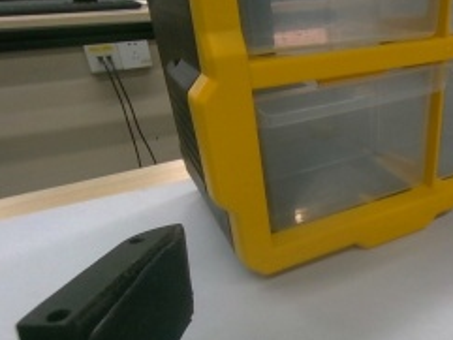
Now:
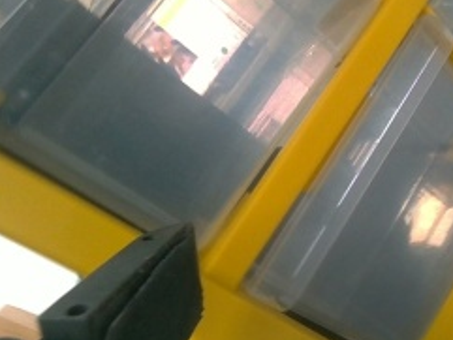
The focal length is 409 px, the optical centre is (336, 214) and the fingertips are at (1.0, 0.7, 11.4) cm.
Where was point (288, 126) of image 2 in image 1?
[344, 44]
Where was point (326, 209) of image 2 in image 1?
[320, 101]
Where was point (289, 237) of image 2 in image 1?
[289, 95]
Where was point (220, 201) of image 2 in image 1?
[275, 39]
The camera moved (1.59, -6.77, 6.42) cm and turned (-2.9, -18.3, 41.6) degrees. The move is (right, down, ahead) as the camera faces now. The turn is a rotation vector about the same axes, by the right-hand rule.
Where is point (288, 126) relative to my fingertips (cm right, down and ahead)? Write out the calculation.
In image 1: (344, 44)
Lens distortion: small
With the camera's turn undone = (344, 44) rotated by (2.9, 18.3, -41.6) degrees = (340, 12)
Parallax in y = 12 - 126 = -114 px
Pixels from centre = 12 - 214 = -202 px
Depth = (focal length · move down - pixels from centre · move ahead) / parallax = (409 · (-6.77) - (-202) · 6.42) / (-114) = (-2768.93 - (-1296.84)) / (-114) = -1472.09 / (-114) = 12.9 cm
Right of the camera = (x - centre x) · depth / focal length = (288 - 336) · 12.9 / 409 = -1.5 cm
Down from the camera = (y - centre y) · depth / focal length = (126 - 214) · 12.9 / 409 = -2.8 cm
Offset = (right, down, depth) - fingertips = (-1.5, -2.8, 12.9) - (1.0, 0.7, 11.4) = (-2.5, -3.5, 1.5) cm
Between the fingers? no
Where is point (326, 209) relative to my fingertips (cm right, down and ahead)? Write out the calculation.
In image 1: (320, 101)
Lens distortion: small
With the camera's turn undone = (320, 101) rotated by (2.9, 18.3, -41.6) degrees = (361, 73)
Parallax in y = 73 - 209 = -136 px
Pixels from centre = 73 - 214 = -141 px
Depth = (focal length · move down - pixels from centre · move ahead) / parallax = (409 · (-6.77) - (-141) · 6.42) / (-136) = (-2768.93 - (-905.22)) / (-136) = -1863.71 / (-136) = 13.7 cm
Right of the camera = (x - centre x) · depth / focal length = (326 - 336) · 13.7 / 409 = -0.3 cm
Down from the camera = (y - centre y) · depth / focal length = (209 - 214) · 13.7 / 409 = -0.2 cm
Offset = (right, down, depth) - fingertips = (-0.3, -0.2, 13.7) - (1.0, 0.7, 11.4) = (-1.3, -0.9, 2.3) cm
Between the fingers? no
